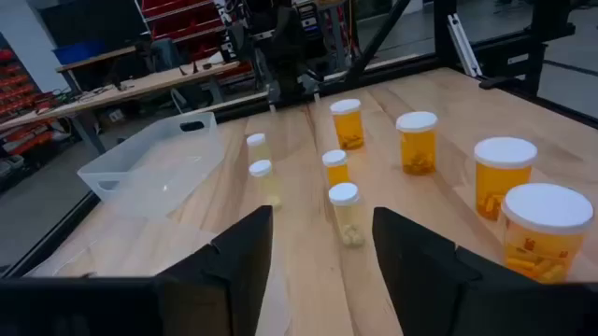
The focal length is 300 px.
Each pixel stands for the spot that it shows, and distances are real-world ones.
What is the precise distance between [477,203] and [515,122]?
0.208 m

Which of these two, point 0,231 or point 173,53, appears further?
point 173,53

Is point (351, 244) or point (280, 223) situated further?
point (280, 223)

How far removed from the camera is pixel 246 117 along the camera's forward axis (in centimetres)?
72.5

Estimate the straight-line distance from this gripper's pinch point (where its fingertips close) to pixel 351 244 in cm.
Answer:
19.7

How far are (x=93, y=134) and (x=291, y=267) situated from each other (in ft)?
10.134

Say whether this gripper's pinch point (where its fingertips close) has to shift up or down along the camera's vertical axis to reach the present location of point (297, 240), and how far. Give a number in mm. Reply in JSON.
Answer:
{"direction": "down", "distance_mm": 54}

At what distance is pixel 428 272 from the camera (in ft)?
0.230

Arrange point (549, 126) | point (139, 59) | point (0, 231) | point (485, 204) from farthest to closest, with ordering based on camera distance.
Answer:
point (139, 59), point (0, 231), point (549, 126), point (485, 204)

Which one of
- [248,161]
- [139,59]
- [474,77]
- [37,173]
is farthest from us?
[37,173]

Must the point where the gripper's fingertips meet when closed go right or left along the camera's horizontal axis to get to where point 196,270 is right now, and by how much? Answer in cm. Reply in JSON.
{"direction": "left", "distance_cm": 3.2}

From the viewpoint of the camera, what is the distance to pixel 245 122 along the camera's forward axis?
690mm

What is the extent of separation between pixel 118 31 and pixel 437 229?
531.8 centimetres

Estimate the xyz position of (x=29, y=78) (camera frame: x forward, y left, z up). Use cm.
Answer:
(391.8, 356.2, 120.7)

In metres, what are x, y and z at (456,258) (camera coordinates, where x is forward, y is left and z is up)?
(0.068, -0.035, -0.020)

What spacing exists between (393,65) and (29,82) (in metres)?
5.030

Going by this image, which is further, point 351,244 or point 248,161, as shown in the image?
point 248,161

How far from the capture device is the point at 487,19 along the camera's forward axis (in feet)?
12.532

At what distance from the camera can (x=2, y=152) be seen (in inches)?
137.23

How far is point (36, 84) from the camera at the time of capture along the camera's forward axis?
403.7 cm

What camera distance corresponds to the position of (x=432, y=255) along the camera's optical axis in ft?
0.226

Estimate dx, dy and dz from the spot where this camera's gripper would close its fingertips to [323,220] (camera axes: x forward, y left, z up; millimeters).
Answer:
(226, -14, -36)

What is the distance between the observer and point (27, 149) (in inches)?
143.25

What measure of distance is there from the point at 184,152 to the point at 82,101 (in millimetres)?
2381

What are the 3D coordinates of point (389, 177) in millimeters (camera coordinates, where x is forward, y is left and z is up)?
(376, -109, -8)

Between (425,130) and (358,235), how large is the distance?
14.0cm

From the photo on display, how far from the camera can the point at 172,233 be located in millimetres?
375
